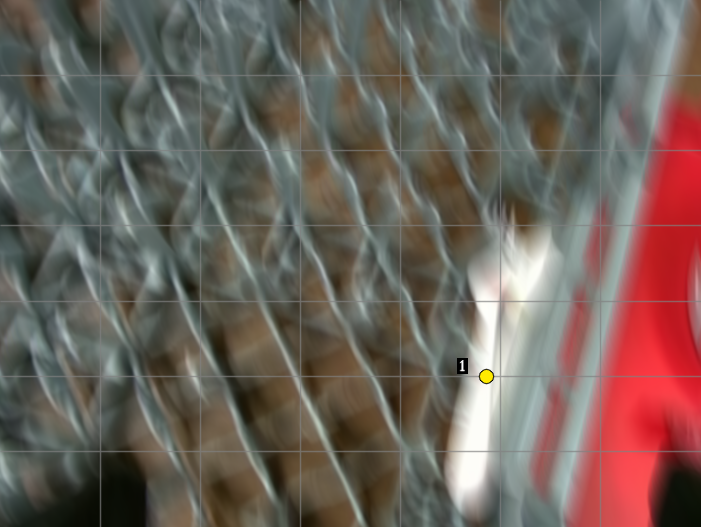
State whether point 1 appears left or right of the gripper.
right
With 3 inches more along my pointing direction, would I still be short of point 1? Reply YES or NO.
YES
